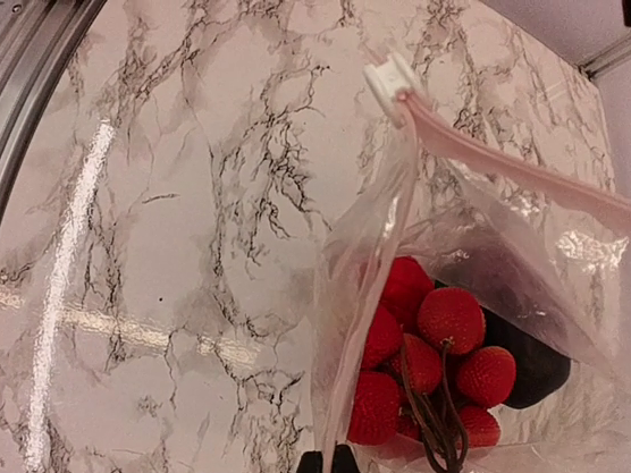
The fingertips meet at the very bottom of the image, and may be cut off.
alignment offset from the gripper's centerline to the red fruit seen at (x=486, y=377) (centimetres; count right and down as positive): [9.7, 5.6]
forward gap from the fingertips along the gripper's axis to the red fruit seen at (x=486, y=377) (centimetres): 9.3
